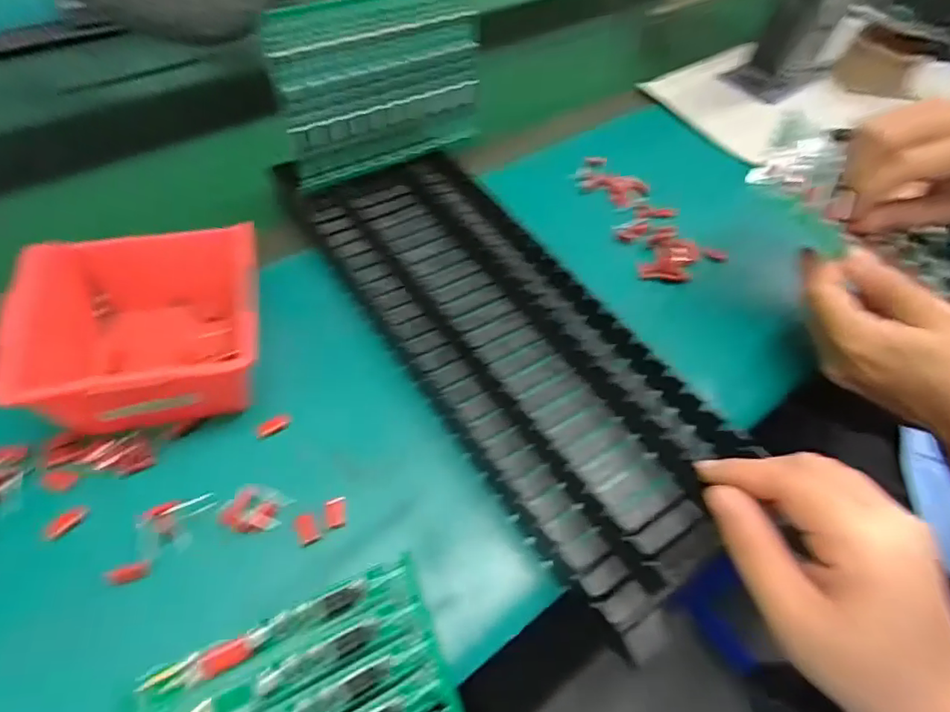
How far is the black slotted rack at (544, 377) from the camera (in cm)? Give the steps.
Endpoints: (275, 167), (657, 630)
True span ≈ 40.9 cm
Span in pixels = sqrt((657 - 275)^2 + (630 - 167)^2) = 600 px
Focal length ≈ 550 px
Depth = focal length * true span / span in pixels = 550 * 40.9 / 600 = 37.5 cm
